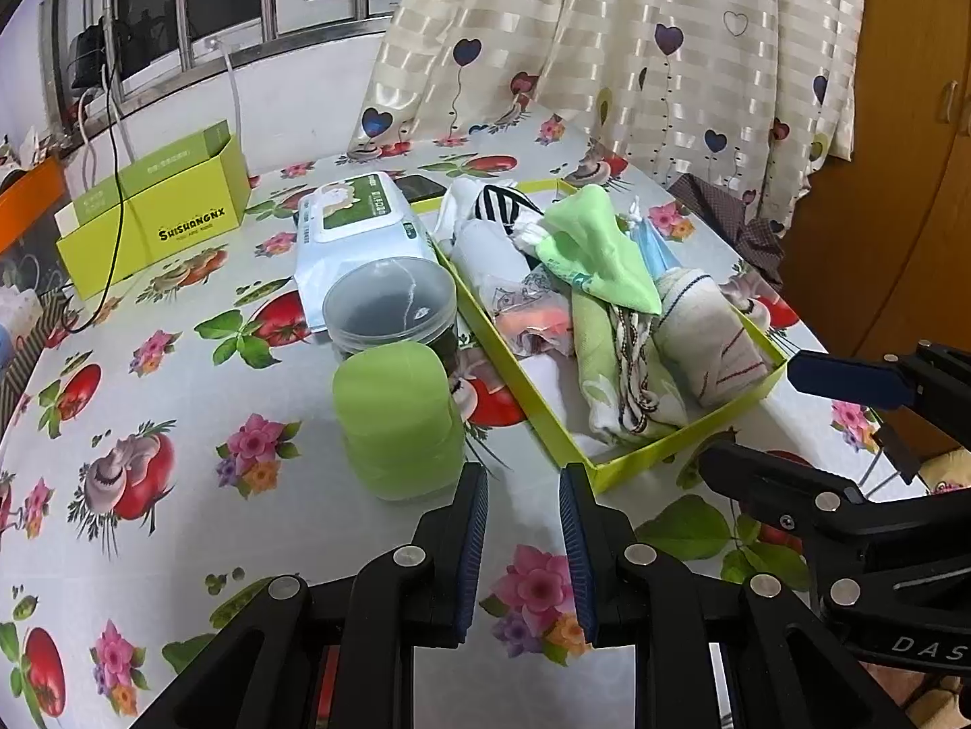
Hit the lime-green tray at pixel (657,451) sideways toward the nearest side edge of the frame. Which way is that, left or right? Format: JSON
Answer: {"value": "right"}
If this photo were rotated 90 degrees clockwise, would the rolled white striped towel at pixel (711,337) end up nearer the bottom or top? Format: JSON
Answer: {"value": "bottom"}
In a per-half count of items, which half's total, left or right, does the rolled white striped towel at pixel (711,337) not add to? Format: JSON
Answer: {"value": "left"}
